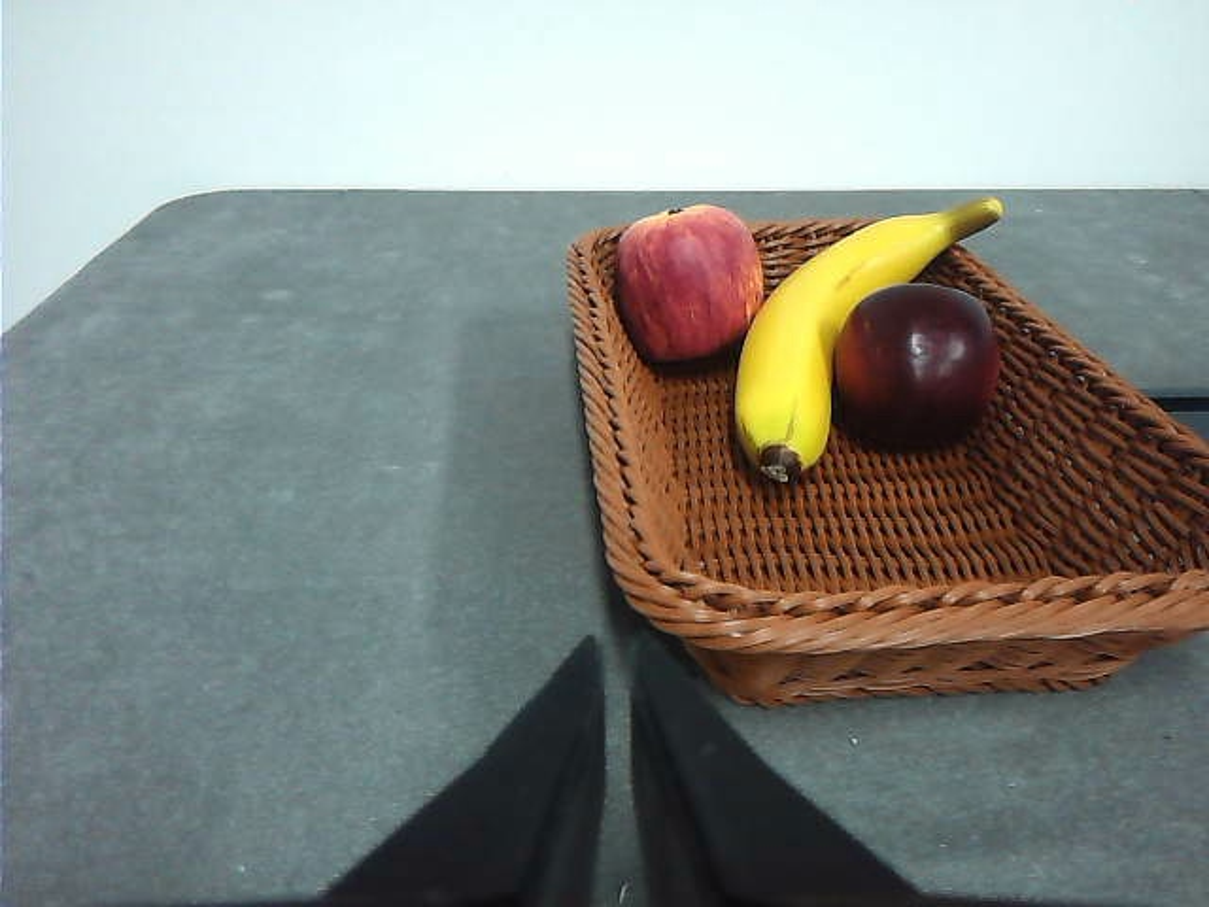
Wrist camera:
1. open gripper how much for the red apple at pixel 690,273 (cm)? Tell me briefly.
Around 6.7 cm, I'd say.
2. How much distance separates the camera from the banana at pixel 783,386 (cm)? Tell me briefly.
The camera is 33.6 cm from the banana at pixel 783,386.
3. What's the range from the camera to the red apple at pixel 690,273 (cm)? Tell me briefly.
38.1 cm, roughly.
